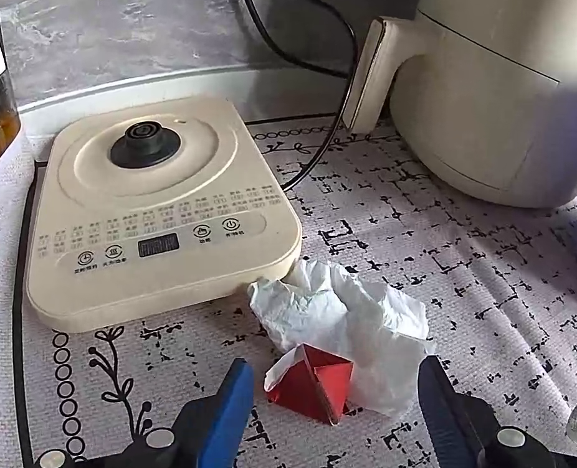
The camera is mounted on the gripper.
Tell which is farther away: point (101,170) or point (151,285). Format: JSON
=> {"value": "point (101,170)"}
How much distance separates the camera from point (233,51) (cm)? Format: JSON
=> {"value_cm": 35.0}
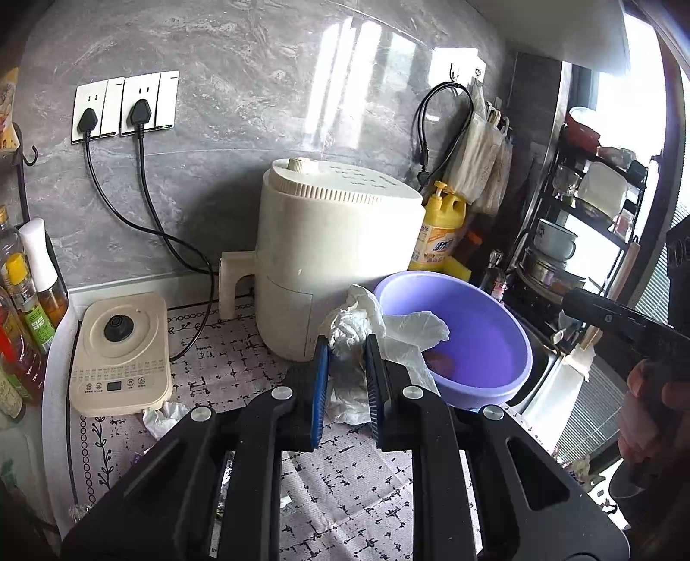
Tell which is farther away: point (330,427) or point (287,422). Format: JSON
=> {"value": "point (330,427)"}
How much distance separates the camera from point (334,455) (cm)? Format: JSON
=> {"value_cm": 26.3}
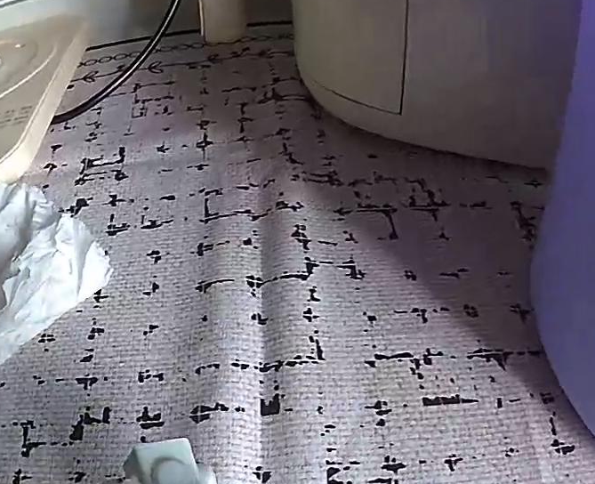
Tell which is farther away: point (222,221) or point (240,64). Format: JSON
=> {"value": "point (240,64)"}
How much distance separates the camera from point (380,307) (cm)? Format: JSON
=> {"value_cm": 21.4}
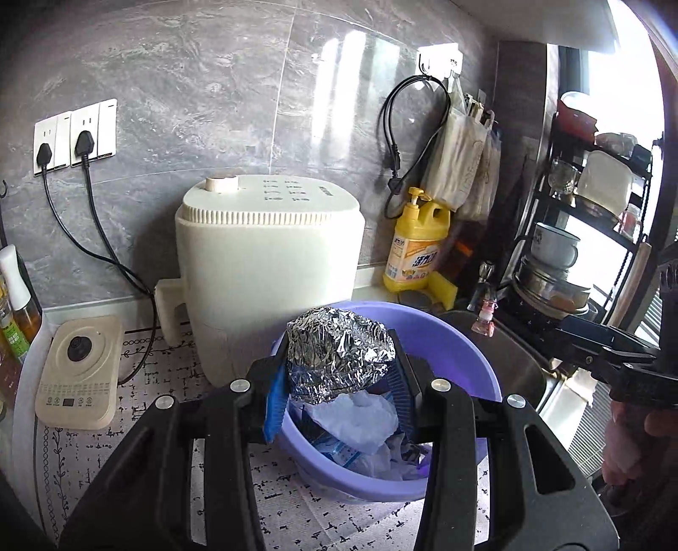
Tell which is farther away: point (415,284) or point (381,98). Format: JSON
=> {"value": "point (415,284)"}
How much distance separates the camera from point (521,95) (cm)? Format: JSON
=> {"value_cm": 45.4}
